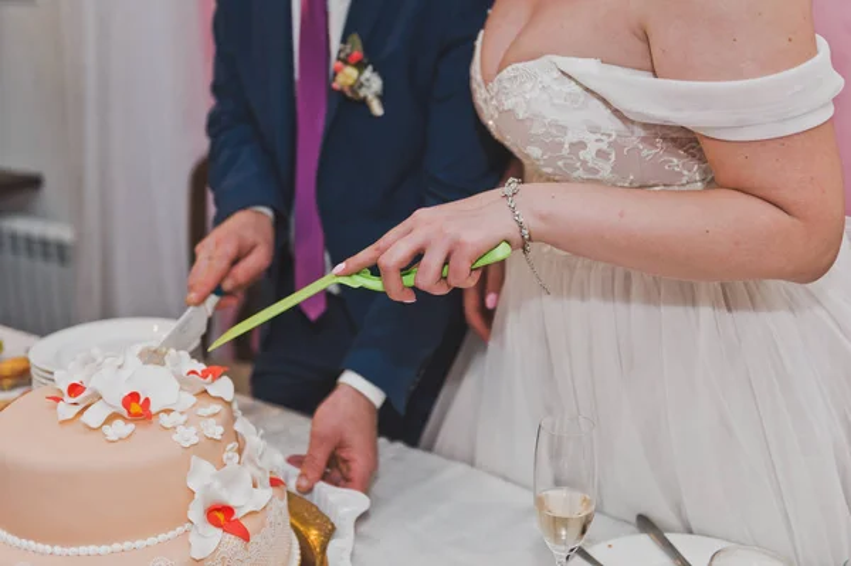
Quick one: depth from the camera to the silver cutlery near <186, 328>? About 1.51 m
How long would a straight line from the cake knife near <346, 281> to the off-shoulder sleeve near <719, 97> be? About 0.37 m
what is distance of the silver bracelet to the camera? About 1.33 m
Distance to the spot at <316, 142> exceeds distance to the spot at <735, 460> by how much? About 0.38 m
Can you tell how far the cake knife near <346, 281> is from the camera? About 1.34 m
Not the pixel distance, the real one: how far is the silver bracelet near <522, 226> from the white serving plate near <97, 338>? About 0.54 m
